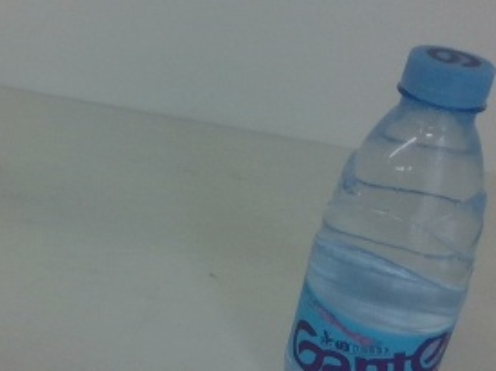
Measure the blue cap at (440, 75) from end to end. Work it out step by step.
True span ≈ 3.1 cm
Endpoints: (405, 64), (490, 92)
Apparent span = √((490 - 405)² + (92 - 64)²) = 89 px
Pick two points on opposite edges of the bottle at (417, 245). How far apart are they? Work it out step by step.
True span ≈ 6.0 cm
Endpoints: (324, 219), (473, 261)
Apparent span = √((473 - 324)² + (261 - 219)²) = 155 px
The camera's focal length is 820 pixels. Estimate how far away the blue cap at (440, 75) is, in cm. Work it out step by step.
Distance = focal length × true span / apparent span = 820 × 3.1 / 89 = 28.6 cm
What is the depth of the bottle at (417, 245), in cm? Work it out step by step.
Distance = focal length × true span / apparent span = 820 × 6.0 / 155 = 31.7 cm
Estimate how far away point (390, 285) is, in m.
0.32
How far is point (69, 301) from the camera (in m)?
0.41
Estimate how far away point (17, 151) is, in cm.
55.7
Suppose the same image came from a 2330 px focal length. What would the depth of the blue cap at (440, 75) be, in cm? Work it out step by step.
Distance = focal length × true span / apparent span = 2330 × 3.1 / 89 = 81.2 cm
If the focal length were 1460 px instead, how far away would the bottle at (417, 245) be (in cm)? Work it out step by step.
Distance = focal length × true span / apparent span = 1460 × 6.0 / 155 = 56.5 cm
